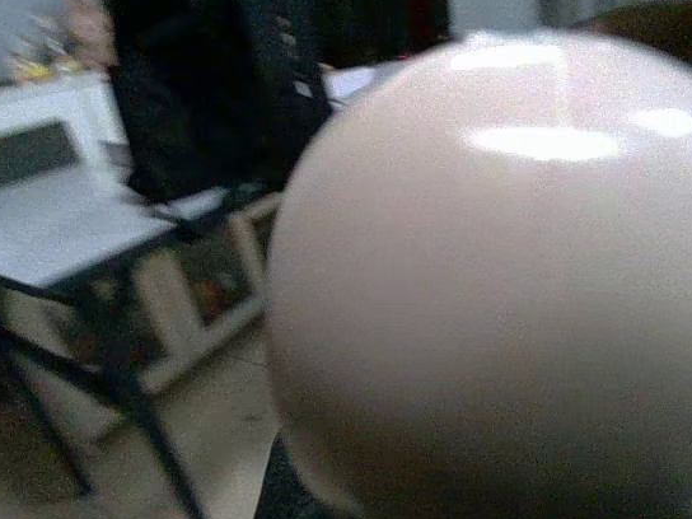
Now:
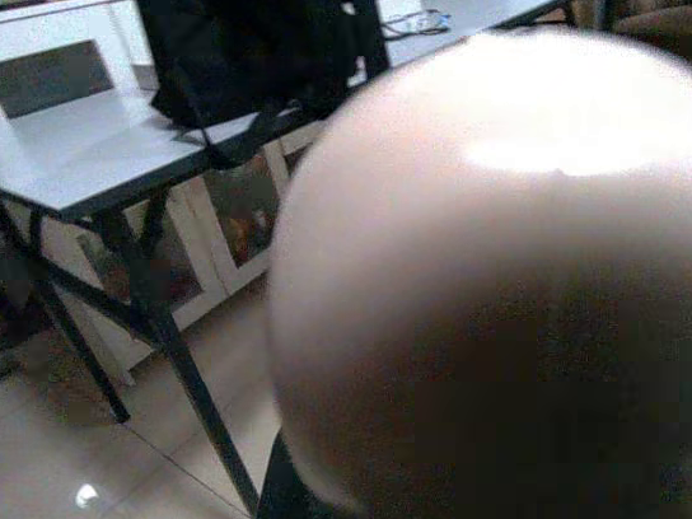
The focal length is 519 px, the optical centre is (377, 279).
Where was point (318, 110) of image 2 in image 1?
[278, 181]
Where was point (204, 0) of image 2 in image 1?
[172, 89]
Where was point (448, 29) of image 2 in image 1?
hidden
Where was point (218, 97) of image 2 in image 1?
[185, 173]
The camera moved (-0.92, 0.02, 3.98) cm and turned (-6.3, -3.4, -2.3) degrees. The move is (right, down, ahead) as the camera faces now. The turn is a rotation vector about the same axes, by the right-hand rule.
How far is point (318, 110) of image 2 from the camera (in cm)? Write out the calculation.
Match in image 1: (278, 181)
Lens distortion: small
Without the rotation = (278, 181) rotated by (6.3, 3.4, 2.3) degrees = (313, 118)
Parallax in y = 118 - 110 = 8 px, too small to triangulate
Depth ≈ 60.1 cm
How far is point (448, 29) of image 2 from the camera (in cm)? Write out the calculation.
Match in image 1: hidden, so can't triangulate
Depth ≈ 87.8 cm
